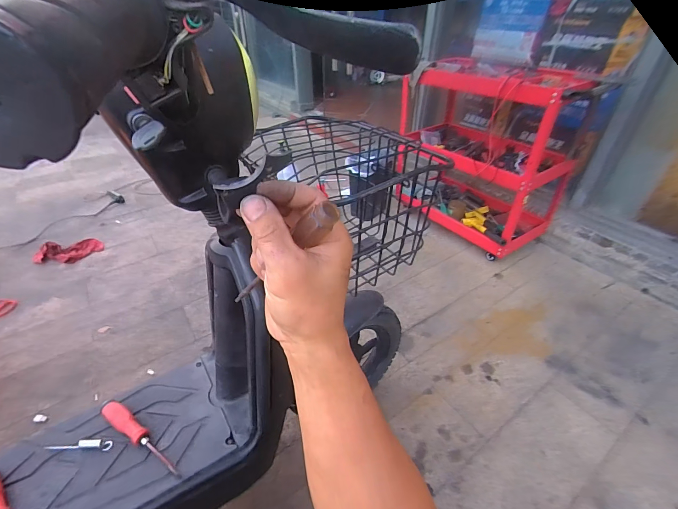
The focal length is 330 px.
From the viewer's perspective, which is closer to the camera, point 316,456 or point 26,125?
point 26,125

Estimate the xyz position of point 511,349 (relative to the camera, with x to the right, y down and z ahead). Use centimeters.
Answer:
(57.2, 31.7, 109.6)

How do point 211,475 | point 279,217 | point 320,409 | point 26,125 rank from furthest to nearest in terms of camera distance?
point 211,475 > point 320,409 > point 279,217 > point 26,125

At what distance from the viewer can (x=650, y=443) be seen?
83.3 centimetres

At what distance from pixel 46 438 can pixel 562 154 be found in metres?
1.657

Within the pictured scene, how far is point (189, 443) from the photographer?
58.4cm

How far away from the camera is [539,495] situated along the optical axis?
2.574 feet

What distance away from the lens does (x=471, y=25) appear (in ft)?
4.683

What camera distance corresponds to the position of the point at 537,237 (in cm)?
142.4

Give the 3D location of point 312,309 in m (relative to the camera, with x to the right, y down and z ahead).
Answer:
(-0.017, 0.036, 0.215)

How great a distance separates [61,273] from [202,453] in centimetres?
122.5

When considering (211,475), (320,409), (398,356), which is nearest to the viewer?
(320,409)

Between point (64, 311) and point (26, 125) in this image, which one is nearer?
point (26, 125)

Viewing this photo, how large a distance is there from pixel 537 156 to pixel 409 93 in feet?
1.840

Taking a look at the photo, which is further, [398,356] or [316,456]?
[398,356]

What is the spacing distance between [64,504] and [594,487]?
1.102m

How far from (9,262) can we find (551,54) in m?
2.353

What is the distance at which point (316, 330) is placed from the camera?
0.722 ft

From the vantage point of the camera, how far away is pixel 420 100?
158.1cm

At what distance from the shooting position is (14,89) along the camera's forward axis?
0.245ft

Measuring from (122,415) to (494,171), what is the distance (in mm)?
1276

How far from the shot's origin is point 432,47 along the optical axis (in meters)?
1.583

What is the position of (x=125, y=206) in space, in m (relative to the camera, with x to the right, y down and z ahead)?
(-1.169, -0.265, 1.803)
